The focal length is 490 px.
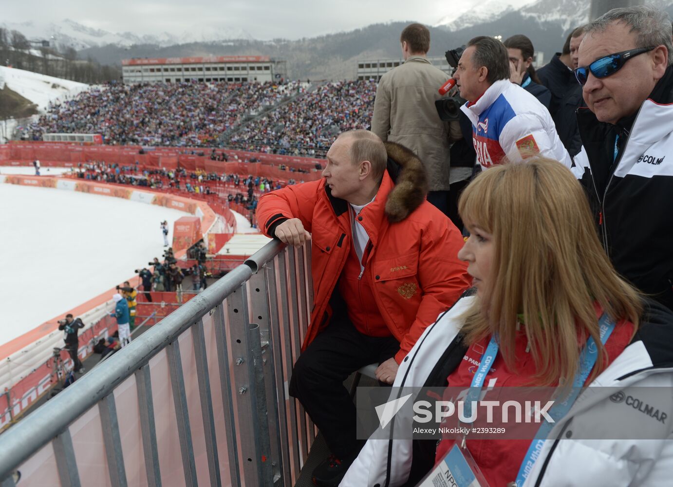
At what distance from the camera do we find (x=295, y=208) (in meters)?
2.46

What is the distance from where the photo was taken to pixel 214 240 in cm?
1552

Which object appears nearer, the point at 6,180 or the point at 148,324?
the point at 148,324

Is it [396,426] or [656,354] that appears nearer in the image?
[656,354]

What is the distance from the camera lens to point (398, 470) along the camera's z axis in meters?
1.53

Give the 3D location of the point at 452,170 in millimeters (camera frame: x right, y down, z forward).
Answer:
(859, -545, 3637)

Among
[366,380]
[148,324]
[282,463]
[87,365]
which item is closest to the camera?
[282,463]

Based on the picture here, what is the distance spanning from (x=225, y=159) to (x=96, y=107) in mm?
32681

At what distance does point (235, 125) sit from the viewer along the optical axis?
45.0 m

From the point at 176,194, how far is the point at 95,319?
1585 cm

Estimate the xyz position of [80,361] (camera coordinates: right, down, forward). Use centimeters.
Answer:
(-458, 211, 874)

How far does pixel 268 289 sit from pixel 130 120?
52.7m

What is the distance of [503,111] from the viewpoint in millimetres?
2613

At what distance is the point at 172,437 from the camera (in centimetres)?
135

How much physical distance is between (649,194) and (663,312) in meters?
0.54

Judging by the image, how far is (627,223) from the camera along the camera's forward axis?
5.35ft

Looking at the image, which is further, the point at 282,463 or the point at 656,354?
the point at 282,463

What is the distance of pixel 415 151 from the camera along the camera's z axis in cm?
349

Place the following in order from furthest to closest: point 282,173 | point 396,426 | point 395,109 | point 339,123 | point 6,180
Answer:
1. point 339,123
2. point 6,180
3. point 282,173
4. point 395,109
5. point 396,426

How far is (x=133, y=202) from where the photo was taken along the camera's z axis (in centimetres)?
2508

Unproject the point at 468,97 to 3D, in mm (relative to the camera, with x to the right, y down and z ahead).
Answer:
(761, -843, 2818)

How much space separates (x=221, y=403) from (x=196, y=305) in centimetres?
48

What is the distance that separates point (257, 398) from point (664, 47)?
1849 millimetres
